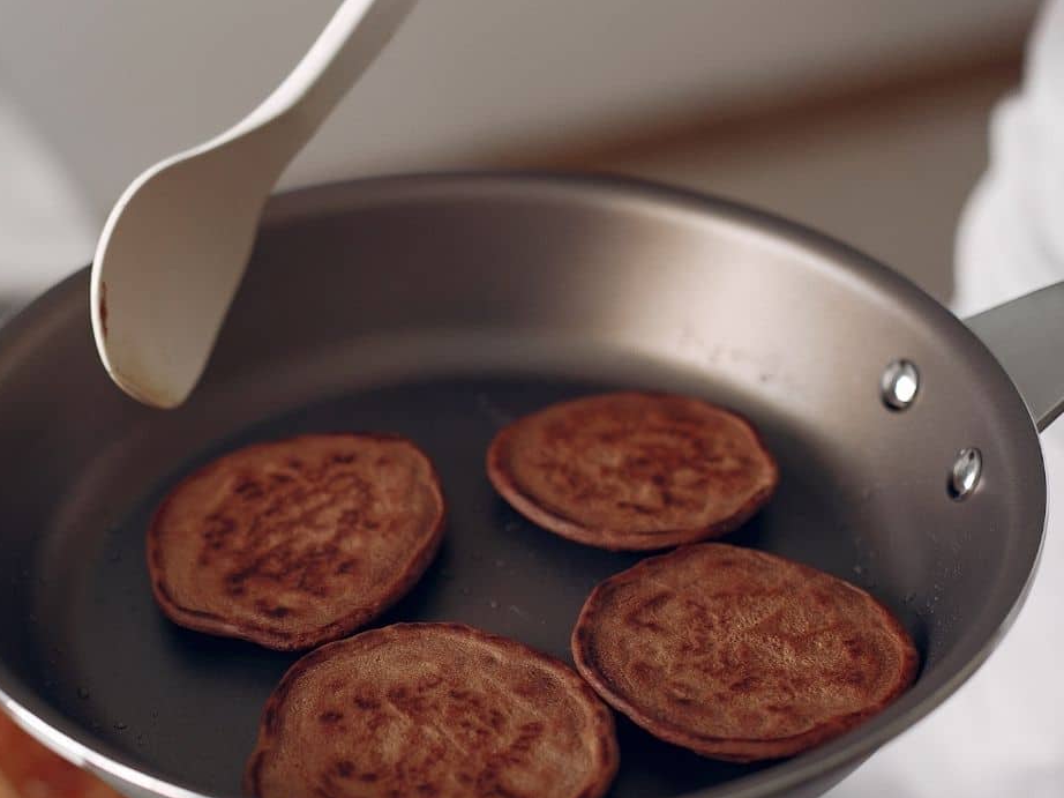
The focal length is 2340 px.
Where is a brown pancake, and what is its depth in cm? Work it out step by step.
Position in the image: (434, 731)
Endpoints: (262, 729), (614, 735)
Size in the image = √((614 - 262)² + (735 - 729)²) = 352 px
Actual size ≈ 8.5 cm
Distance from the camera = focal length × actual size / size in the image = 2340 × 8.5 / 352 = 56.5 cm
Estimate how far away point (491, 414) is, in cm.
67.5
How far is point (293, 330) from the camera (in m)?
0.677
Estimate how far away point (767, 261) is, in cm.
64.7
